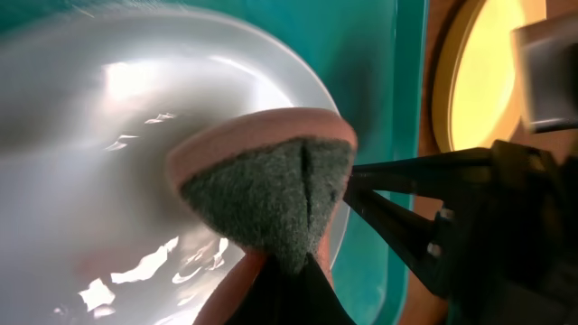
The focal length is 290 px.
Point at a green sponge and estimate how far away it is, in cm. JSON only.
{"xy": [264, 197], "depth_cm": 9.0}
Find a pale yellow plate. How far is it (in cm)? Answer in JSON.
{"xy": [479, 104], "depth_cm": 30.0}
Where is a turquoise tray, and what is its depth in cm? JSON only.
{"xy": [356, 37], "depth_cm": 17.8}
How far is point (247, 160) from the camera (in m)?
0.090
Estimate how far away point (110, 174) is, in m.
0.114
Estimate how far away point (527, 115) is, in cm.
11.1
